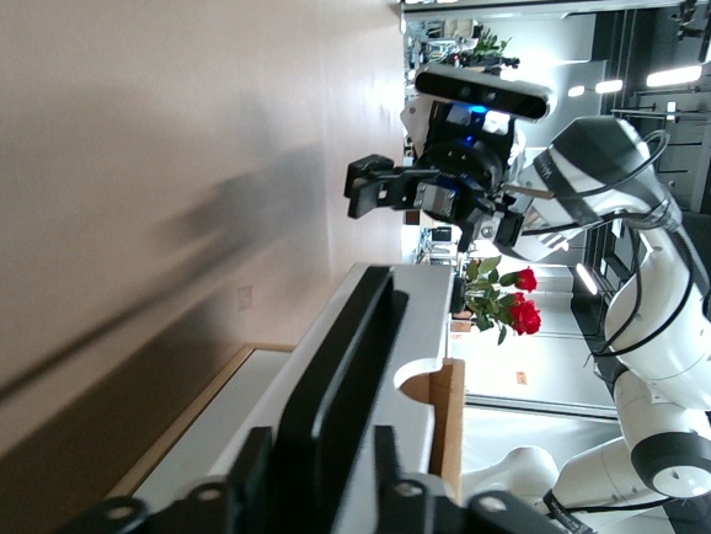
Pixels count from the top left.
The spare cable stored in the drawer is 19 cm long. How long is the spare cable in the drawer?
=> The spare cable is 19 cm long.
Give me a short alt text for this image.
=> White robot arm beside red roses
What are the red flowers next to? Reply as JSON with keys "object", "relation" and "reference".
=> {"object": "red flowers", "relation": "next to", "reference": "white robot arm"}
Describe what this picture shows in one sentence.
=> A sideways wrist-camera view shows black gripper fingers in the foreground, a white robot arm with a black gripper and camera, and red roses near a white surface in a lab-like room.
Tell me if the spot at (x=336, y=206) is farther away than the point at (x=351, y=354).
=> yes
